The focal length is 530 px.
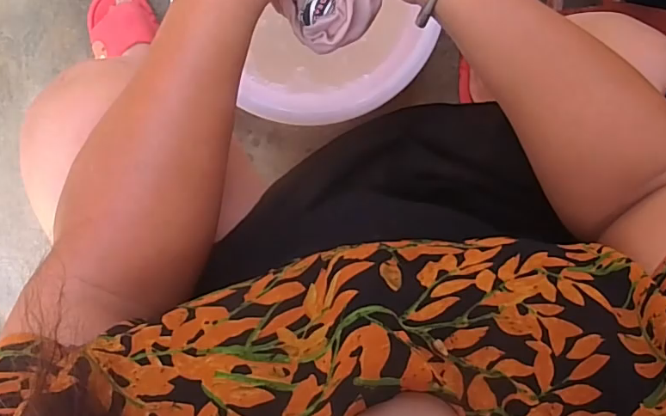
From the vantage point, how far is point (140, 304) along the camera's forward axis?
0.269 metres

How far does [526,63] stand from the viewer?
29.4 centimetres

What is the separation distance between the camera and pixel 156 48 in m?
0.283

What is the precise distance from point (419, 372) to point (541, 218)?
0.222 metres

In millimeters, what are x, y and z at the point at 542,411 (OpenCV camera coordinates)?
(83, 84, 190)

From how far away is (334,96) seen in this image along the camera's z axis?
0.692 m

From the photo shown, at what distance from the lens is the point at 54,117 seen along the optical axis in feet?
0.983

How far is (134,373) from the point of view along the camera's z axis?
0.704 feet

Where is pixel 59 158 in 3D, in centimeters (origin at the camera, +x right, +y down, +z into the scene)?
(-17.0, -2.6, 29.9)

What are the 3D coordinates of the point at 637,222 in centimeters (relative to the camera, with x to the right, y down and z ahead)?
(17.3, 1.5, 26.7)

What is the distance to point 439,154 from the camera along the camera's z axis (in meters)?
0.472

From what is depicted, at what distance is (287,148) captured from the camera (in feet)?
2.578

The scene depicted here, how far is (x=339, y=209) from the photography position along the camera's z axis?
1.403ft
